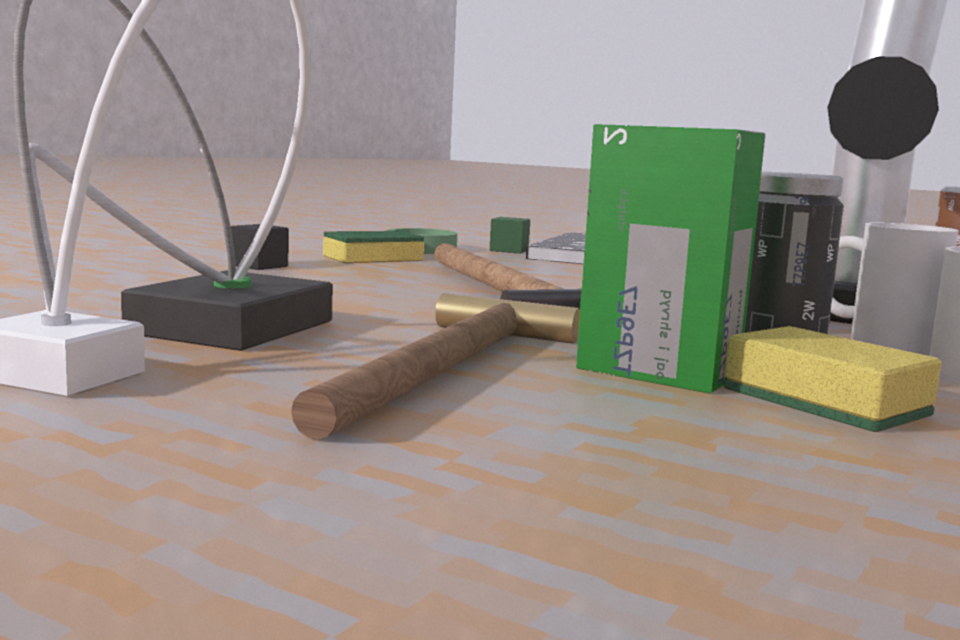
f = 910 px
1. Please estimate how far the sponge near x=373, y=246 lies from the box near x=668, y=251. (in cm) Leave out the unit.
55.5
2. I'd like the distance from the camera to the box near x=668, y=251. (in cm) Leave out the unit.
56.7
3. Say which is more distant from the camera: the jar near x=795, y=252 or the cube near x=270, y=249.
cube
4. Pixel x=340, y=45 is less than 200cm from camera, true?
No.
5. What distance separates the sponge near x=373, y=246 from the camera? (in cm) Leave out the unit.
106.5
